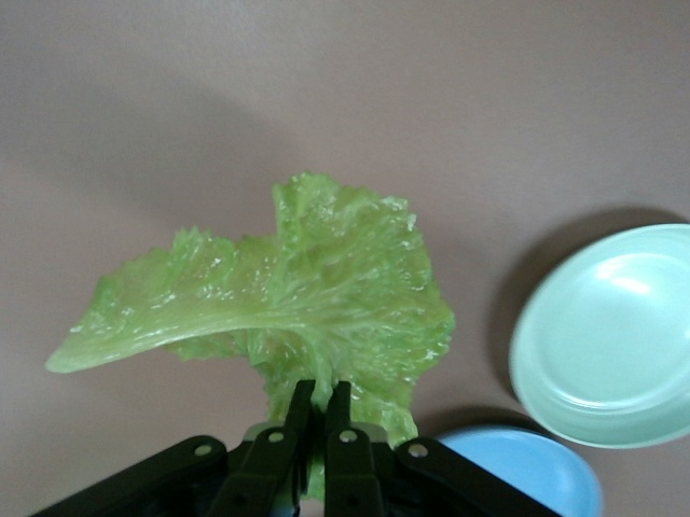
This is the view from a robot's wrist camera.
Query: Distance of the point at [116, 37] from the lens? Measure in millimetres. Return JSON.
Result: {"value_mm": 278}
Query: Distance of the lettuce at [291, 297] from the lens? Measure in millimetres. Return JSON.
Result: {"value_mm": 137}
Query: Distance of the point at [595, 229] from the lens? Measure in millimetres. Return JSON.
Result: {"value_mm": 318}
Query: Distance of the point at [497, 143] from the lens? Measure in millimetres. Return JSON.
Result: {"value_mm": 298}
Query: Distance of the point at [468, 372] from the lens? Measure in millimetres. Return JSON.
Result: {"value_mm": 362}
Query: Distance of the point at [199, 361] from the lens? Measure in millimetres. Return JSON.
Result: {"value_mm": 363}
